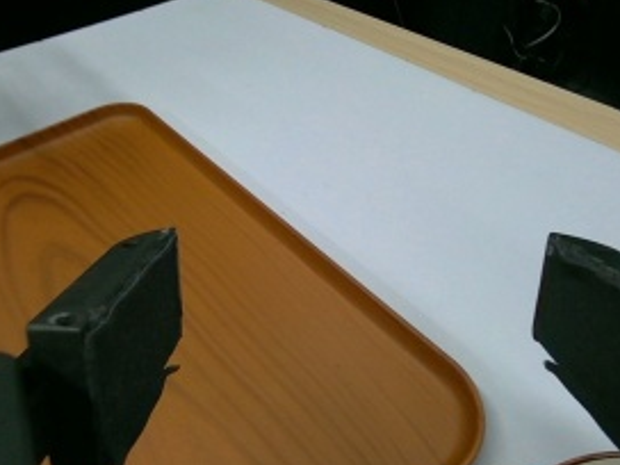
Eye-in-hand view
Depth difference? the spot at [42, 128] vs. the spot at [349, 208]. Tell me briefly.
The gap is 8.7 centimetres.

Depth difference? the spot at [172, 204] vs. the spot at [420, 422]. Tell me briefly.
The gap is 11.4 centimetres.

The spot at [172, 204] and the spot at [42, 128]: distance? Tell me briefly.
Close to 17.3 centimetres.

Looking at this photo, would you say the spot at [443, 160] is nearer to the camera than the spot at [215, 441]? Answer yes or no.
no

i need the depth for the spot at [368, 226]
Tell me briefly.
The spot at [368, 226] sits about 32.1 centimetres away.

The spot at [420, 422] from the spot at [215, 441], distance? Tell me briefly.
My estimate is 9.3 centimetres.

